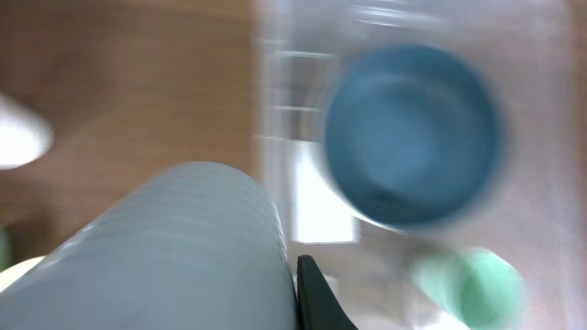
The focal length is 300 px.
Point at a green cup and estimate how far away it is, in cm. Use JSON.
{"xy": [468, 280], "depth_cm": 29.7}
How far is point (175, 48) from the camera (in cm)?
36.8
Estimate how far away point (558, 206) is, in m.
0.412
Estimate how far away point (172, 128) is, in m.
0.357
